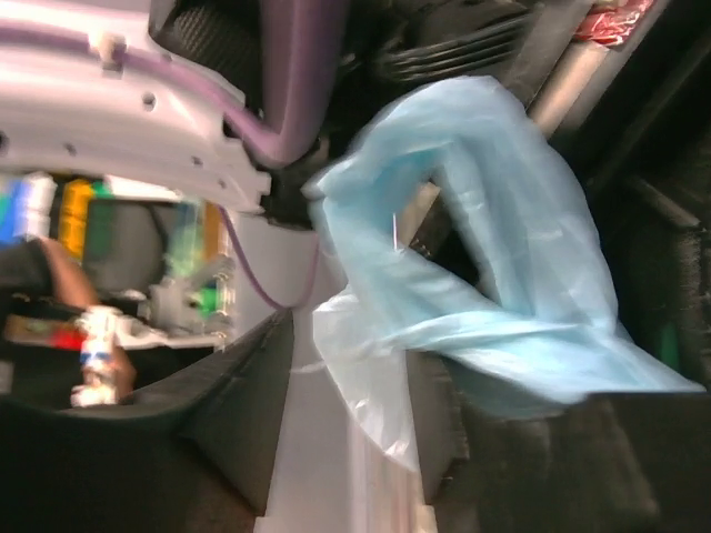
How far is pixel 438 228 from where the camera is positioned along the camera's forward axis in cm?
9.5

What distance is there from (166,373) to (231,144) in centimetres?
102.4

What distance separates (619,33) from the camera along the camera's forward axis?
6.7cm

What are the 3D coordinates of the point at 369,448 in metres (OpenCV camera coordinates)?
(0.006, 0.196, 0.464)

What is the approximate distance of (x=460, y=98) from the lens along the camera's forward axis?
0.247 ft

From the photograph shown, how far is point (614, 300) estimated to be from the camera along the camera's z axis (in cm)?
7.9

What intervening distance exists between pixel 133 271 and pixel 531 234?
2168 mm

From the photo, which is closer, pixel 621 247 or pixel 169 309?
pixel 621 247

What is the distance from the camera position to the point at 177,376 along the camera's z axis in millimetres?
86

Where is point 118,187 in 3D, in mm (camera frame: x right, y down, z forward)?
(-1152, -362, 2033)

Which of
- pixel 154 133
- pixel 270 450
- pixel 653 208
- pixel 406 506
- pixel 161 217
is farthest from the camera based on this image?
pixel 161 217

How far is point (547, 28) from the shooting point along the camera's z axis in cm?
7.6

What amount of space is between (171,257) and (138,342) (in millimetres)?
801

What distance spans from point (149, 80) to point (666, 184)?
209mm

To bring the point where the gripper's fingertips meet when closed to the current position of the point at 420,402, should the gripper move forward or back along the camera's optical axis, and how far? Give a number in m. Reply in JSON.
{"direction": "back", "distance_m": 0.040}

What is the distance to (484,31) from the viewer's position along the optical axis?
106 mm

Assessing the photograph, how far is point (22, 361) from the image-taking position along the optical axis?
873 mm

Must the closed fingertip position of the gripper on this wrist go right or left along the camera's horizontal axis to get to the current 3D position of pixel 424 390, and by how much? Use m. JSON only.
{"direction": "right", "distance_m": 0.019}

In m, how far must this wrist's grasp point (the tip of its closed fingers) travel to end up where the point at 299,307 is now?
0.492

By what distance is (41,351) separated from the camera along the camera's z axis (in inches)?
35.23

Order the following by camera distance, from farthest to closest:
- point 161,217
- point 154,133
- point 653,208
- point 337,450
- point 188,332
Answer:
point 161,217 > point 188,332 > point 337,450 > point 154,133 > point 653,208

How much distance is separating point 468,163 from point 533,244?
0.063 feet

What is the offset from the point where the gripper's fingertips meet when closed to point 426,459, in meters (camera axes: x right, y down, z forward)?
(0.020, 0.028, -0.045)

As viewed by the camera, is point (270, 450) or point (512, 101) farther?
point (270, 450)

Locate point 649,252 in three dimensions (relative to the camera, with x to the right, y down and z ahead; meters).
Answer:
(0.052, -0.002, 0.079)

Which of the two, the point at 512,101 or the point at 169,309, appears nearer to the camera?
the point at 512,101

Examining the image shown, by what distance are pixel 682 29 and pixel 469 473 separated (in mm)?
75
